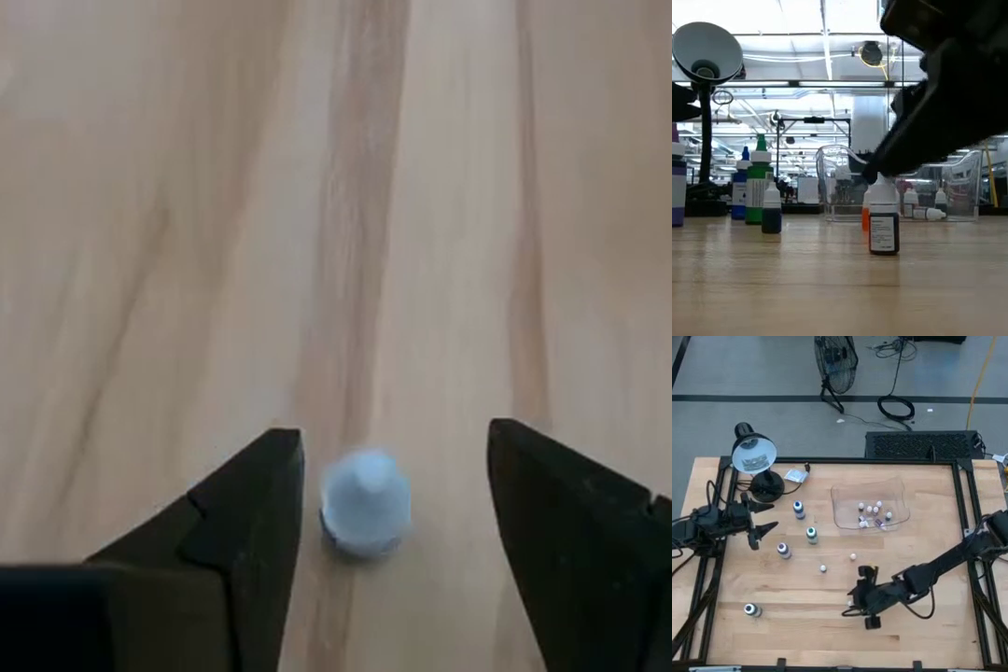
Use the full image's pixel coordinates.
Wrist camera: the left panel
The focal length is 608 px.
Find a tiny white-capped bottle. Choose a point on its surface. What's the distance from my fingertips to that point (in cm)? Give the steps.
Where the fingertips would meet: at (397, 440), depth: about 10.9 cm
Tiny white-capped bottle: at (364, 503), depth: about 11.2 cm
Ahead = object depth - fingertip depth = 11.2 - 10.9 = 0.3 cm
Right of the fingertips: about -0.6 cm
Down from the fingertips: about 1.2 cm
Total distance = sqrt(ahead^2 + right^2 + down^2) = sqrt(0.3^2 + (-0.6)^2 + 1.2^2) = 1.4 cm
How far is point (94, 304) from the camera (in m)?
0.17
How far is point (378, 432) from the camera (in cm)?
15.5
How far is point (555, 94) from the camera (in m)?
0.22
